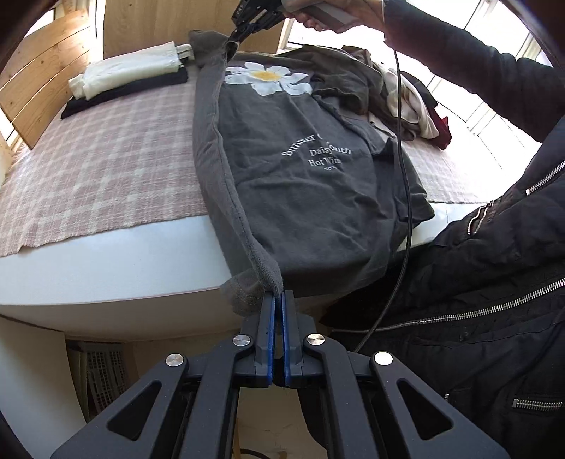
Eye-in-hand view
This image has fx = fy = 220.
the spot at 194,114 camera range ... 24 centimetres.
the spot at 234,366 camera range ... 6 centimetres.
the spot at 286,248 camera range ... 20 centimetres.
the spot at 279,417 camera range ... 69 centimetres.
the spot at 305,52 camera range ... 38 centimetres.
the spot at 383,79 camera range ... 32 centimetres.
